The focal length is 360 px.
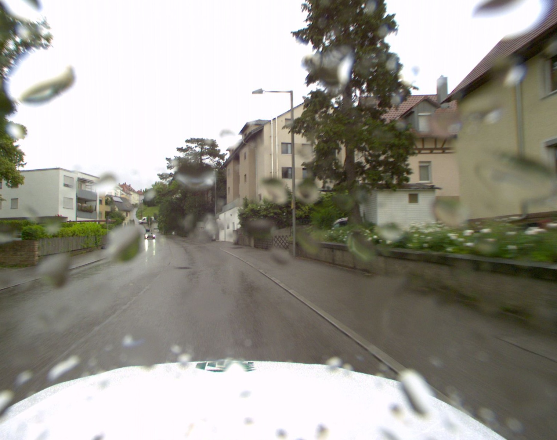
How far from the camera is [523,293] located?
5.97 m

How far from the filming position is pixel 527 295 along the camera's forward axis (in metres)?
5.91

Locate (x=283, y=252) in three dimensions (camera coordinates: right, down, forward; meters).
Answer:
(0.11, 1.87, 21.16)

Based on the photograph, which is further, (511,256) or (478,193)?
(478,193)

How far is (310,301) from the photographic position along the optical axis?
7335 millimetres

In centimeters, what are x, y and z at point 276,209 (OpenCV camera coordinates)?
(-37, -71, 2647)

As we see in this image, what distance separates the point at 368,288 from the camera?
855 centimetres

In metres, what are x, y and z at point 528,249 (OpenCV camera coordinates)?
(3.81, 0.46, 6.32)

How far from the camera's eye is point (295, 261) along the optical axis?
50.7ft

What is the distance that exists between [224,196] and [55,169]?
29005mm

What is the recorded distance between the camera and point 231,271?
13.2m

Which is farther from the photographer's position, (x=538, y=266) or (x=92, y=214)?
(x=92, y=214)

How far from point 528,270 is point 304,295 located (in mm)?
3860

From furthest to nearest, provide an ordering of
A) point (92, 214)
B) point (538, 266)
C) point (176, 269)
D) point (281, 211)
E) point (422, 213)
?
point (92, 214), point (281, 211), point (422, 213), point (176, 269), point (538, 266)

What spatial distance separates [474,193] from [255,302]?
1267 cm

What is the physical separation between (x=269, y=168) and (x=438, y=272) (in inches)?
1333

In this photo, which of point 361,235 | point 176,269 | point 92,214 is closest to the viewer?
point 361,235

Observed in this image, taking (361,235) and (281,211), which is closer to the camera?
(361,235)

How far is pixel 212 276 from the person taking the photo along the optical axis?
11422 millimetres

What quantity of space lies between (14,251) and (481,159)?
65.0ft

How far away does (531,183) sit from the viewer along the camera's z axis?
13.9 m

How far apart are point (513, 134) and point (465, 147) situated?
2.68 metres

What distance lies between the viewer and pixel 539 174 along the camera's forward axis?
1359cm
